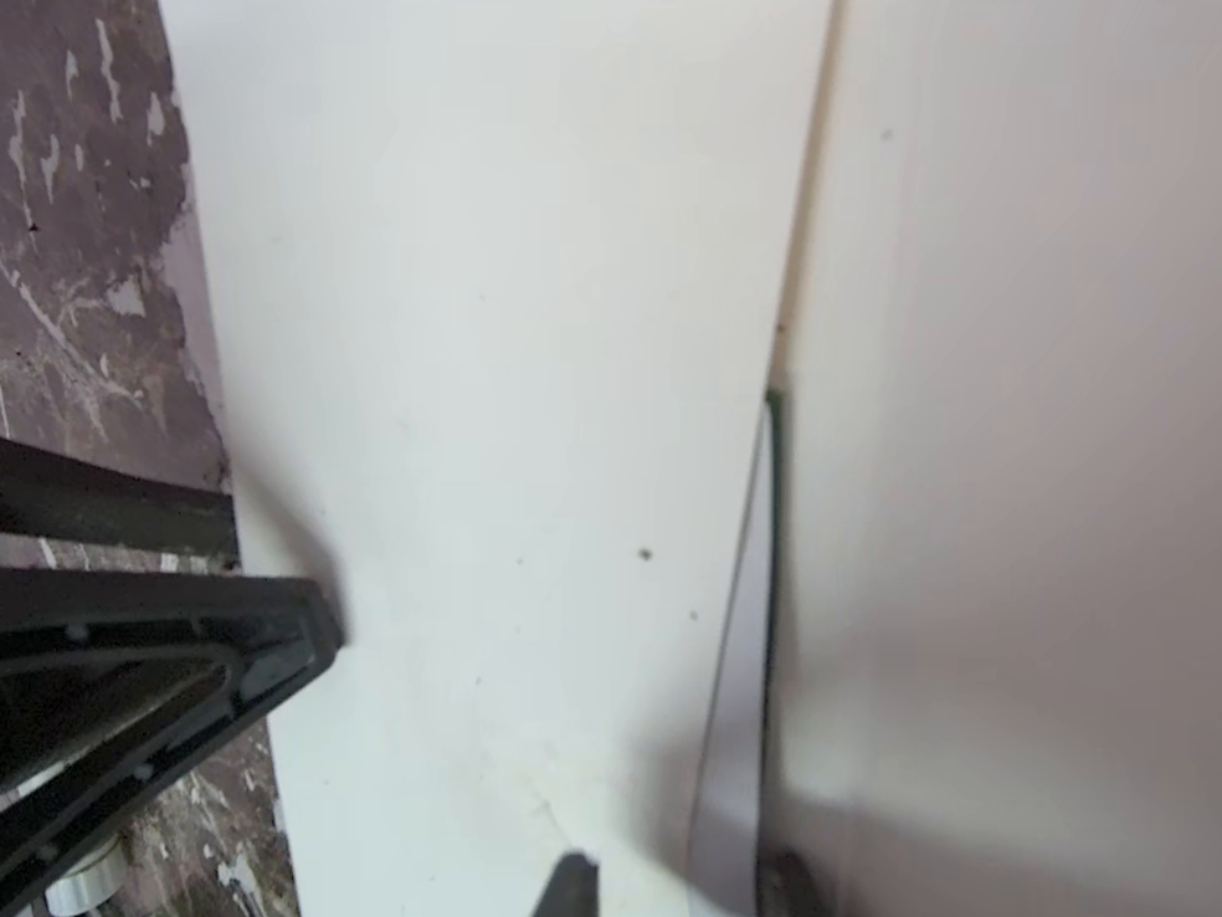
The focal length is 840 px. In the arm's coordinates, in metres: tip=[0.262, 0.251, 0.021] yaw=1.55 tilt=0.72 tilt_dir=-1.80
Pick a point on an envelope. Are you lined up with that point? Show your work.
Envelope: pixel (733, 50)
Where the gripper would land if it went straight down: (705, 789)
Offset right in the image ≈ -0.002 m
Offset up in the image ≈ 0.078 m
Image right, in the arm's axes = (cos(yaw), sin(yaw)) = (cos(1.55), sin(1.55)) = (0.021, 1.000)
Image up, in the arm's axes = (-sin(yaw), cos(yaw)) = (-1.000, 0.021)
Move = offset right * image right + offset up * image up = -0.002 * (0.021, 1.000) + 0.078 * (-1.000, 0.021) = (-0.078, 0.000) m
Goal = tip + move = (0.262, 0.251) + (-0.078, 0.000) = (0.184, 0.251) m
Distance to move = sqrt((-0.078)^2 + 0.000^2) = 0.078 m
Lined up (within 0.02 m)? 0.078 >= 0.02, so no
